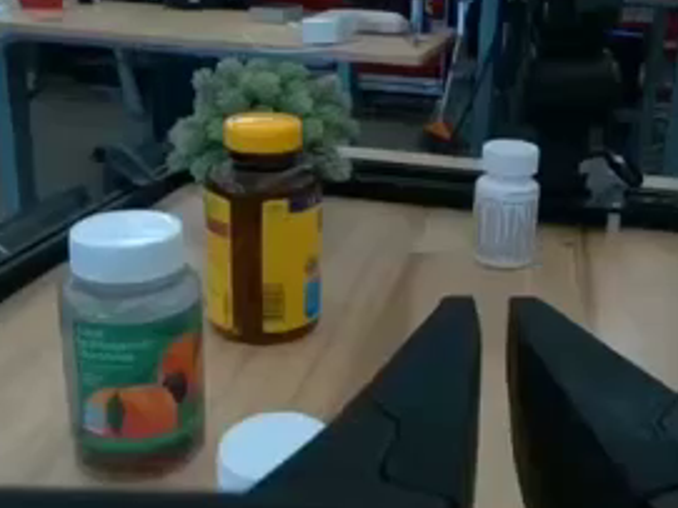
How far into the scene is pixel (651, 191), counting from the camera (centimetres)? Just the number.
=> 78
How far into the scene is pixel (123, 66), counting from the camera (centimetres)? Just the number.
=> 350
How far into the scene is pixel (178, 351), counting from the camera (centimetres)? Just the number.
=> 39
